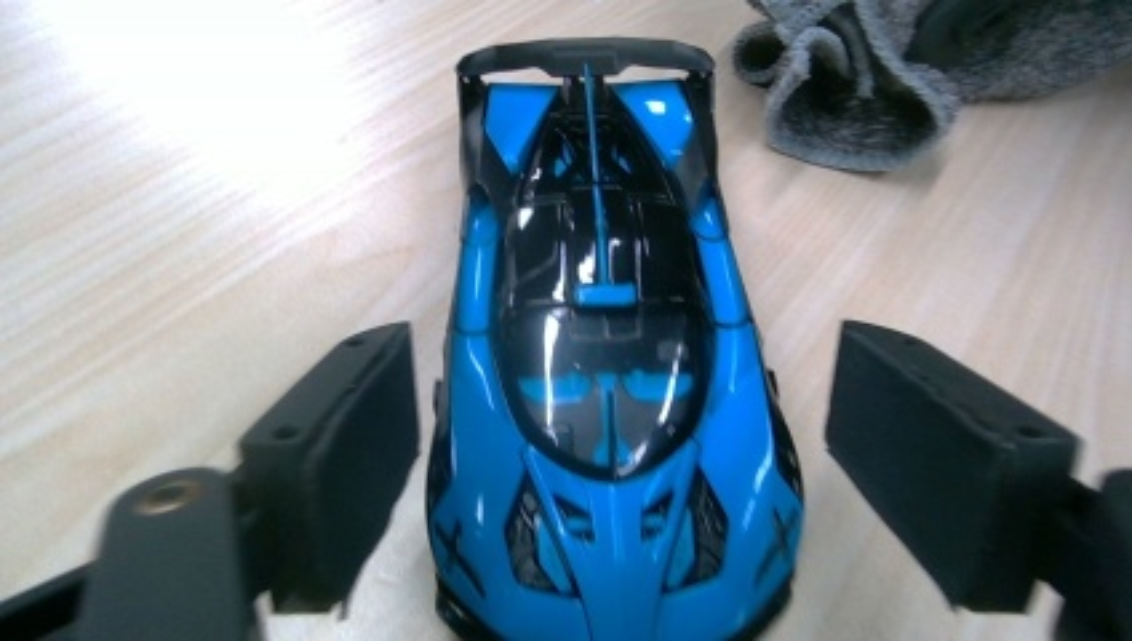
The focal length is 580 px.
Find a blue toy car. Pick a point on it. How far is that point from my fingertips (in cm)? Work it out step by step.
Where the fingertips would meet: pixel (615, 359), depth ≈ 11.4 cm
Blue toy car: pixel (615, 500), depth ≈ 9.9 cm
Forward = object depth - fingertip depth = 9.9 - 11.4 = -1.5 cm
Right of the fingertips ≈ -0.1 cm
Down from the fingertips ≈ 2.3 cm
Distance = sqrt(forward^2 + right^2 + down^2) = sqrt((-1.5)^2 + (-0.1)^2 + 2.3^2) = 2.7 cm
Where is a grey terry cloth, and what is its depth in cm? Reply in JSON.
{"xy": [863, 105], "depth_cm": 17.9}
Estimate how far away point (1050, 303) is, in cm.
15.2
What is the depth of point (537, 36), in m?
0.216
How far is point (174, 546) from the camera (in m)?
0.055
